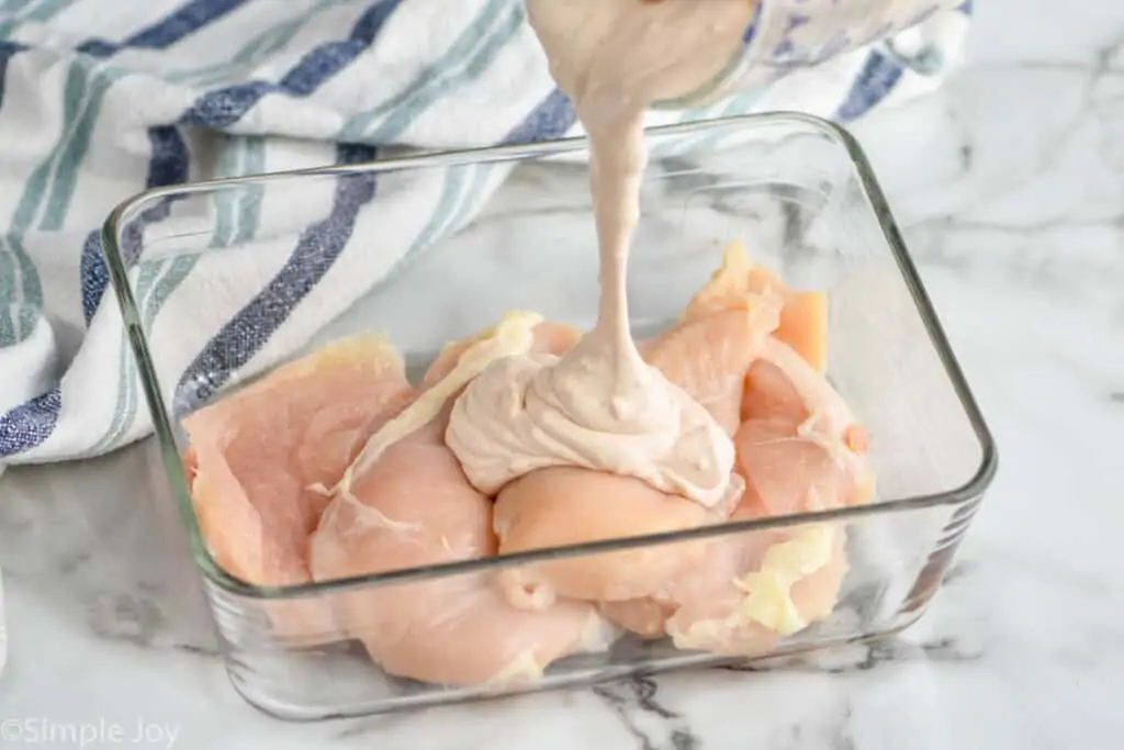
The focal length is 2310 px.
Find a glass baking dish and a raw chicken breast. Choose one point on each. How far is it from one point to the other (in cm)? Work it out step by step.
Glass baking dish: pixel (555, 276), depth ≈ 74.9 cm
Raw chicken breast: pixel (774, 470), depth ≈ 65.2 cm
Gap in the image plane ≈ 8.5 cm
Depth gap = 74.9 − 65.2 = 9.7 cm
Straight-line distance = √(gap in the image plane² + depth gap²) = √(8.5² + 9.7²) = 12.9 cm
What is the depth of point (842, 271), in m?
0.731
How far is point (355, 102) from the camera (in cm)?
76.2
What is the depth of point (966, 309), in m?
0.758
